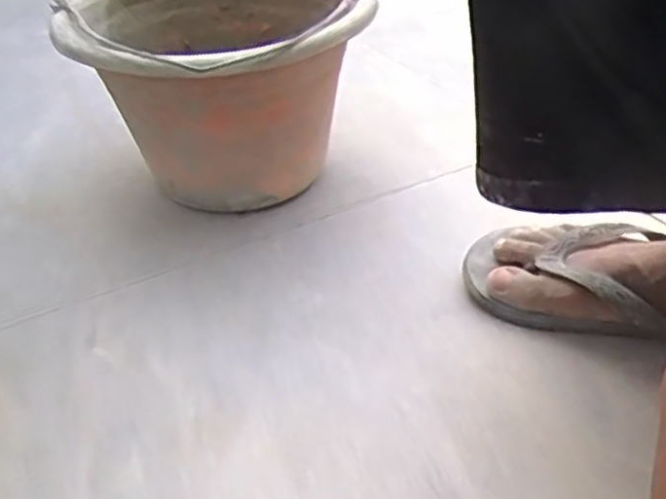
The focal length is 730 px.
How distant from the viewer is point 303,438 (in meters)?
0.450

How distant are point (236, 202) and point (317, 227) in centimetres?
7.3

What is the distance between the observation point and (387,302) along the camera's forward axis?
21.06 inches

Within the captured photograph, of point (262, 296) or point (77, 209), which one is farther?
point (77, 209)

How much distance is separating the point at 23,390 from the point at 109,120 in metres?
0.386

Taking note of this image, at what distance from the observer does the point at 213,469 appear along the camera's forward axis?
0.436 metres

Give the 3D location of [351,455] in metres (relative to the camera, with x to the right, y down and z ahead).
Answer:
(0.012, 0.123, 0.439)

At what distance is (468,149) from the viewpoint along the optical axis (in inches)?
28.19

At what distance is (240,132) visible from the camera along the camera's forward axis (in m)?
0.566

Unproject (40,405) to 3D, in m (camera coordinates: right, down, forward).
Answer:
(-0.183, 0.098, 0.478)

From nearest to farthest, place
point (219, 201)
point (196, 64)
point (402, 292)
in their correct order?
point (196, 64) < point (402, 292) < point (219, 201)

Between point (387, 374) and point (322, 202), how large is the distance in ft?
0.662

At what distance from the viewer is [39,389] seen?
486 mm

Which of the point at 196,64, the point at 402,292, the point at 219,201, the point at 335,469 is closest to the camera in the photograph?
the point at 335,469

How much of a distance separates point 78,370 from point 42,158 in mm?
322

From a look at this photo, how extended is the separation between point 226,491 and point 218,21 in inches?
16.58

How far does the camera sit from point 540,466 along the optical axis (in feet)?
1.407

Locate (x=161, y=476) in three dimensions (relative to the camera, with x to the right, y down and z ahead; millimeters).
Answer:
(-99, 131, 436)

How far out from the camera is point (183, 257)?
0.595 m

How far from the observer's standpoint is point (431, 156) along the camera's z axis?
70.4 cm

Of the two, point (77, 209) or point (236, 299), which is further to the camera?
point (77, 209)

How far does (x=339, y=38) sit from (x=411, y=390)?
9.92 inches

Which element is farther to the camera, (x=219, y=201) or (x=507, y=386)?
(x=219, y=201)
